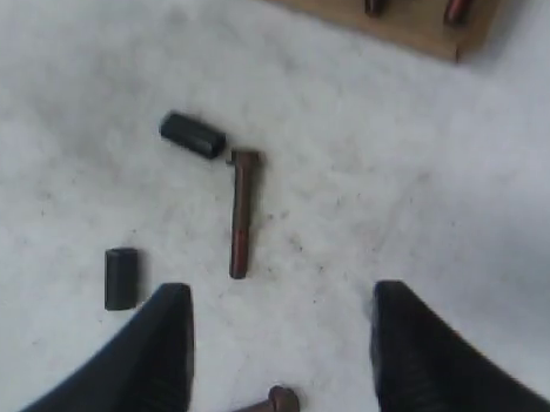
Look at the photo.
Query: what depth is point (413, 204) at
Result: 29.6 cm
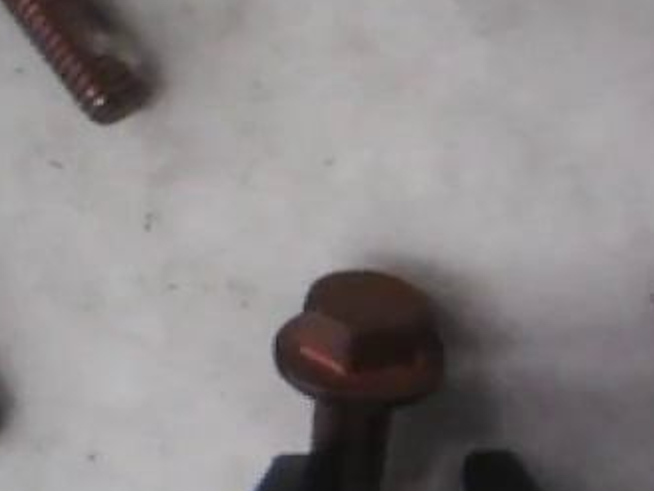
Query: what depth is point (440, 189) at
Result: 11.1 cm
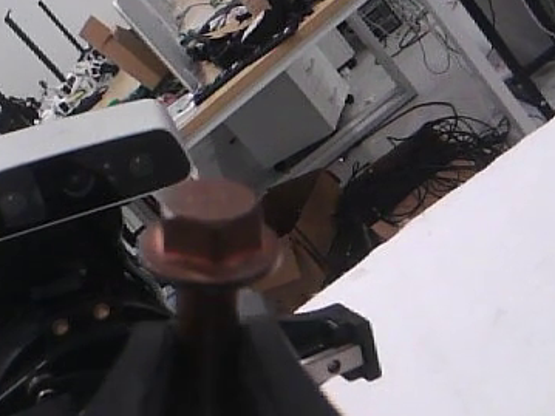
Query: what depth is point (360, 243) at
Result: 216.3 cm
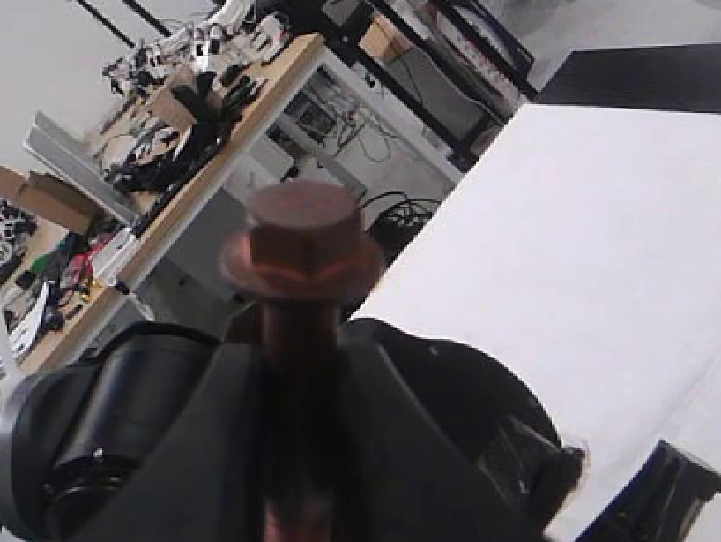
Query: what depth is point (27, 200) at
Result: 221.9 cm
